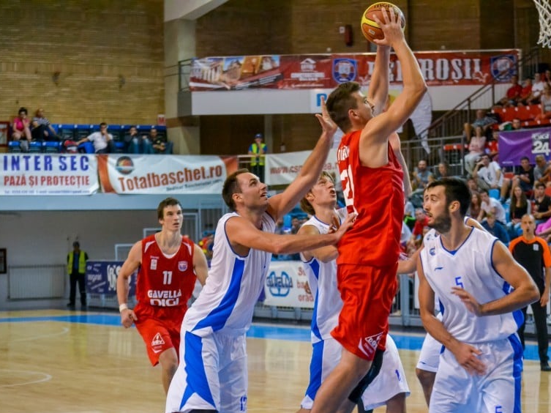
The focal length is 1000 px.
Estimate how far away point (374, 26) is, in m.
5.891
